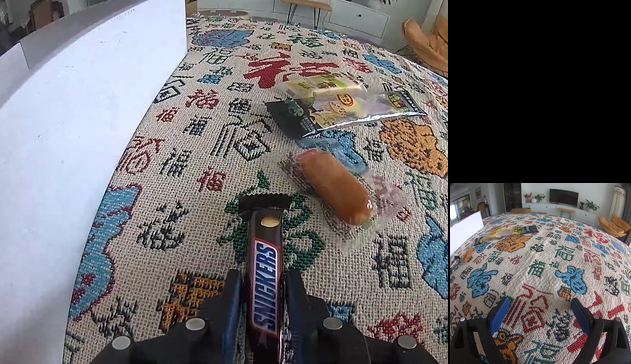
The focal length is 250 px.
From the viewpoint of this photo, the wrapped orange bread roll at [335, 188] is 13.9 cm away.
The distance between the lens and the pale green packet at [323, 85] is 21.8 cm.
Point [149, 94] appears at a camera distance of 21.9 cm.
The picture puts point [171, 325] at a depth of 10.8 cm.
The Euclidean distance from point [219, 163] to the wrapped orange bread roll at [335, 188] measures 8.1 cm.
